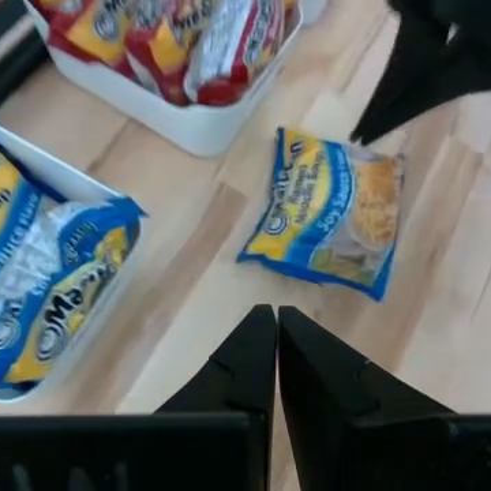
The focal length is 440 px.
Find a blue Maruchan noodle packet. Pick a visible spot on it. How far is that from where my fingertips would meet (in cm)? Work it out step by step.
Where the fingertips would meet: pixel (275, 328), depth ≈ 11.0 cm
Blue Maruchan noodle packet: pixel (322, 240), depth ≈ 35.3 cm
Forward = object depth - fingertip depth = 35.3 - 11.0 = 24.3 cm
Right of the fingertips ≈ 6.0 cm
Down from the fingertips ≈ -2.8 cm
Total distance = sqrt(forward^2 + right^2 + down^2) = sqrt(24.3^2 + 6.0^2 + (-2.8)^2) = 25.2 cm
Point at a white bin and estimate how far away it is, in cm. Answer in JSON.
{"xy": [201, 127], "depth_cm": 35.2}
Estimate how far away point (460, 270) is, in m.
0.414
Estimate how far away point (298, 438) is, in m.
0.085
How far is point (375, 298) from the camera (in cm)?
35.9
